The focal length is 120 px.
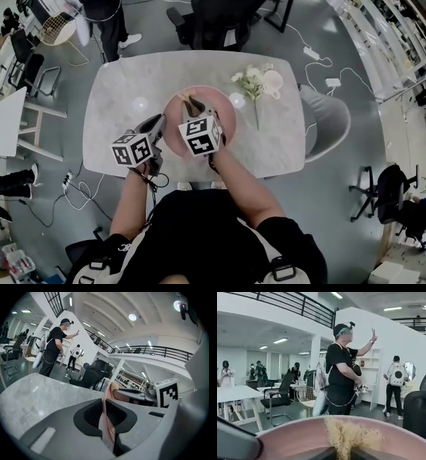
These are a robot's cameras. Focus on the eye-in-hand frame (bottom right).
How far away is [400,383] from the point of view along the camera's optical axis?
96.16 inches

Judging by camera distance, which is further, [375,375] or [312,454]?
[375,375]

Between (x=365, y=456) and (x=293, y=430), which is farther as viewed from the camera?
(x=293, y=430)

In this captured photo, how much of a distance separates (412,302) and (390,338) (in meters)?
3.494

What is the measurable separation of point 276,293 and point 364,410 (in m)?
4.156

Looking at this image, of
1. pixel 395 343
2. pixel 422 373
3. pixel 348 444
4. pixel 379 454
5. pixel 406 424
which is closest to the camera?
pixel 379 454

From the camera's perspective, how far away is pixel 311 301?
147.92 inches

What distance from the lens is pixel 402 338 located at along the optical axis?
2.764m

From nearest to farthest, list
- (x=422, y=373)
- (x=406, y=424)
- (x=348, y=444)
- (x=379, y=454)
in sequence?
(x=379, y=454)
(x=348, y=444)
(x=406, y=424)
(x=422, y=373)

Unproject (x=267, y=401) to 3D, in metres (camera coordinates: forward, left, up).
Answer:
(2.121, 1.012, -0.464)

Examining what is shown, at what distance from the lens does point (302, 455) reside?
81 mm

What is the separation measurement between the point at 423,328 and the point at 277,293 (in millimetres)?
5160

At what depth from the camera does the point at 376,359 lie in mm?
3247

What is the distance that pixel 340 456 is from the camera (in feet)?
0.306

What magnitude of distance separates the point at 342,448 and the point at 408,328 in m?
3.765

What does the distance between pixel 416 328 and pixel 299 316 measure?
4.328 metres

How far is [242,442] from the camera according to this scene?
0.089 metres

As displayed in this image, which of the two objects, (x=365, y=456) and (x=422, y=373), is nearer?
(x=365, y=456)

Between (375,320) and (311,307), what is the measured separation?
219.9 cm

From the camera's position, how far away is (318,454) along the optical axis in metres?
0.084

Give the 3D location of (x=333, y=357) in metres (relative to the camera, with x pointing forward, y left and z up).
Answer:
(1.157, -0.120, 0.190)

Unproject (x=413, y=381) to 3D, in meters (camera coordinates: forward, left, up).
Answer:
(2.523, -2.446, -0.082)

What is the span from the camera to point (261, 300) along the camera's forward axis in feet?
9.262
